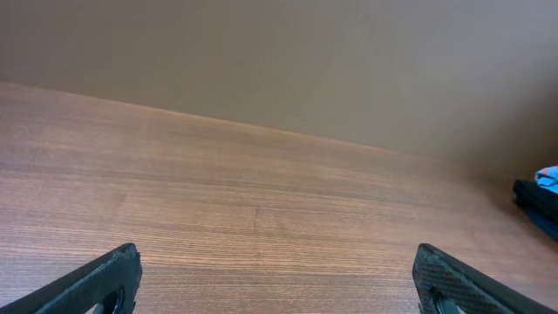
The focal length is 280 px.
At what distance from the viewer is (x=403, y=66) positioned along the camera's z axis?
605 millimetres

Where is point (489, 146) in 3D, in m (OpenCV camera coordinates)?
(0.577, -0.029, 0.771)

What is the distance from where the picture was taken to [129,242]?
0.950 ft

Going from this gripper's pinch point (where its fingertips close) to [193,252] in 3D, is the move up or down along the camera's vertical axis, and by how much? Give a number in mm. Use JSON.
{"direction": "down", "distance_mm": 67}

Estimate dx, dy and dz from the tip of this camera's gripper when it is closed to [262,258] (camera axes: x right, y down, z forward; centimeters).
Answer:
(-1.8, 8.0, 22.2)

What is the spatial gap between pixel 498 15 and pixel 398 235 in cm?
50.8

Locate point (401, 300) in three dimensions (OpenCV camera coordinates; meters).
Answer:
(0.138, 0.162, 0.317)

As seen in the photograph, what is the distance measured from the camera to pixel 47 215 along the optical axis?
291mm

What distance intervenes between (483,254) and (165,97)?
629 mm

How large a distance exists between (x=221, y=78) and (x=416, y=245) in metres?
0.456

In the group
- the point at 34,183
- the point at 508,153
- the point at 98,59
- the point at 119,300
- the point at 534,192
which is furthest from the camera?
the point at 508,153

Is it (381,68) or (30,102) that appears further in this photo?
(381,68)

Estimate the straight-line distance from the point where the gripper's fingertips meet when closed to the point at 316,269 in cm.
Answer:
25.1

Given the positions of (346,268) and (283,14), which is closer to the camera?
(346,268)

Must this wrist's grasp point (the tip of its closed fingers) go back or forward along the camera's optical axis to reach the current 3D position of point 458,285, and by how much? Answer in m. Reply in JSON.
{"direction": "back", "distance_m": 0.023}

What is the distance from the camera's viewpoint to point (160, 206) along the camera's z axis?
1.131 feet

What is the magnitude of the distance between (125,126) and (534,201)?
81.2 cm

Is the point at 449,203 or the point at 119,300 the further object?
the point at 449,203

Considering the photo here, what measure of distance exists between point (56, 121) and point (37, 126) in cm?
2.6

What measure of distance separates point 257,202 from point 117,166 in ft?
0.657

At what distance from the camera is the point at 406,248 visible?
0.399 meters

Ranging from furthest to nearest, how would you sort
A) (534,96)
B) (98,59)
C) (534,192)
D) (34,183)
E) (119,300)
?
(534,96) > (534,192) > (98,59) > (34,183) > (119,300)

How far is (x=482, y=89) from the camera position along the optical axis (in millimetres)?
663

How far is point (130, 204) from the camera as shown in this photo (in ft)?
1.099

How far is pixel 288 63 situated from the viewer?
1.866 feet

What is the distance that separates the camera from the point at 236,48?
540 millimetres

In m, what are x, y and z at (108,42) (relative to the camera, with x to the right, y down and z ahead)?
(-0.308, -0.207, 0.504)
